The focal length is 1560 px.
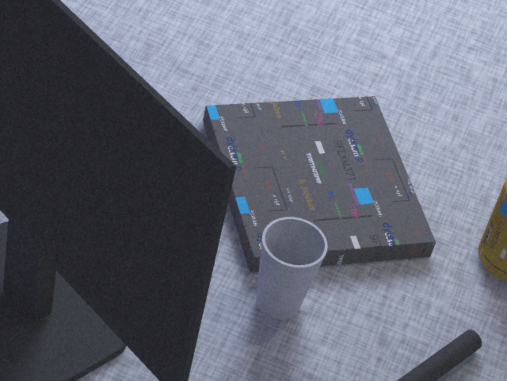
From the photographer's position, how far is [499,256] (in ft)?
5.986

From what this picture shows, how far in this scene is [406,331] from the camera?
1.774 meters

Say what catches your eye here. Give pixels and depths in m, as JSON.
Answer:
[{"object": "box", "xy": [320, 177], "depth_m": 1.879}]

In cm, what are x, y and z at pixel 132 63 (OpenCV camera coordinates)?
(-15.5, -16.2, 200.3)

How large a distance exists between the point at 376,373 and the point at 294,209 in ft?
0.751

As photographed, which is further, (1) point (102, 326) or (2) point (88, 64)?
(1) point (102, 326)

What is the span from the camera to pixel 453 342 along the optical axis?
68.66 inches

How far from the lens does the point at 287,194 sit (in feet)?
6.074

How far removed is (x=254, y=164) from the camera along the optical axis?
6.154 ft

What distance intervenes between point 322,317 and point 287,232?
111mm

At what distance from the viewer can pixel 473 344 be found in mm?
1747

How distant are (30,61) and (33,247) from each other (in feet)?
0.825

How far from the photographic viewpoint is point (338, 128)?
1.943 metres

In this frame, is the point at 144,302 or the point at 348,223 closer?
the point at 144,302

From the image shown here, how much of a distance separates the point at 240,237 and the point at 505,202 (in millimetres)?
309

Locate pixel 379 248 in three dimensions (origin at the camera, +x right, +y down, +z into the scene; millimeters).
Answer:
(148, 68, 1821)

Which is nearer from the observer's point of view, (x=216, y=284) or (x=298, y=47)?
(x=216, y=284)

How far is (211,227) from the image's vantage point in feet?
4.287
